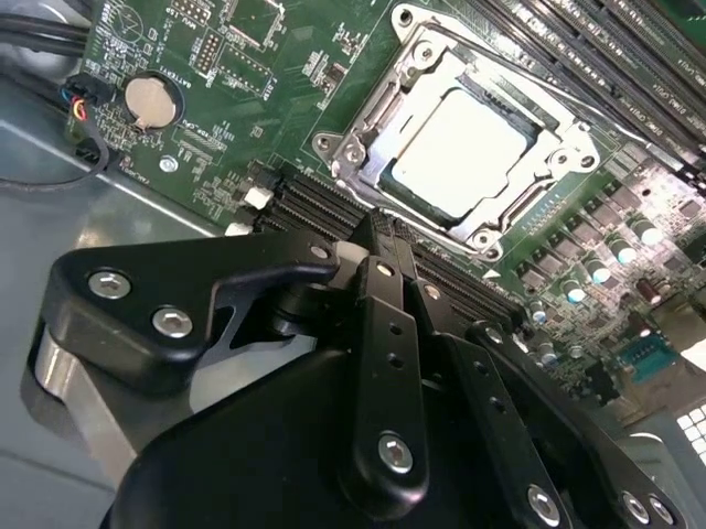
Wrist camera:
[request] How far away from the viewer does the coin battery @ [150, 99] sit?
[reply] Along the camera's viewing axis, the coin battery @ [150, 99] is 17.0 cm out.
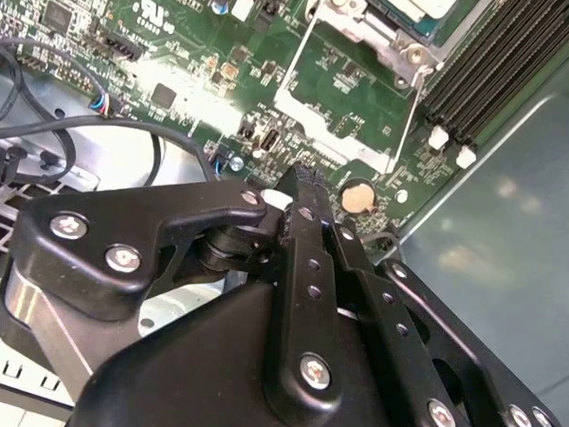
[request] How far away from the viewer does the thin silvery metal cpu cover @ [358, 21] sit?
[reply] Along the camera's viewing axis, the thin silvery metal cpu cover @ [358, 21] is 17.2 cm out.
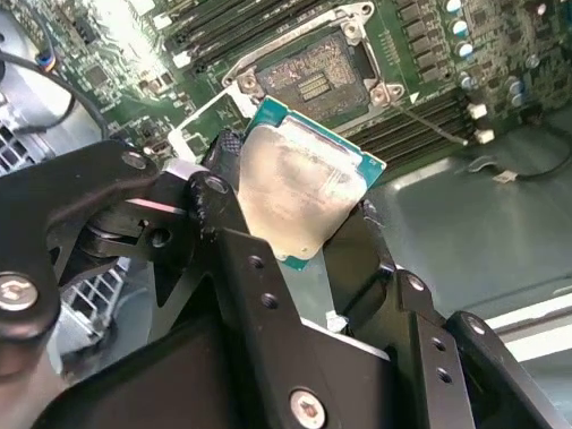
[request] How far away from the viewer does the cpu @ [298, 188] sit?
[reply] Along the camera's viewing axis, the cpu @ [298, 188] is 14.4 cm out.
